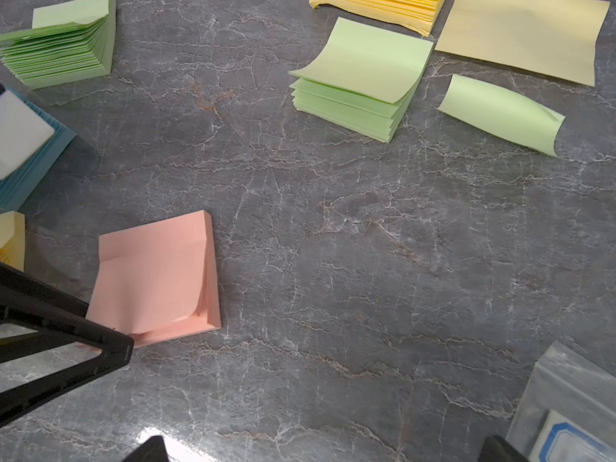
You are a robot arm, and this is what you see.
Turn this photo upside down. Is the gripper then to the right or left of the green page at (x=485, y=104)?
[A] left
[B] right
[B]
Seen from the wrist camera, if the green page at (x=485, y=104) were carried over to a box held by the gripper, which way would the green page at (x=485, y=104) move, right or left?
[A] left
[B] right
[A]
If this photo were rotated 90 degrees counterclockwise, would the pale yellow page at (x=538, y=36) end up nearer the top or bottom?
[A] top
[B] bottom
[A]
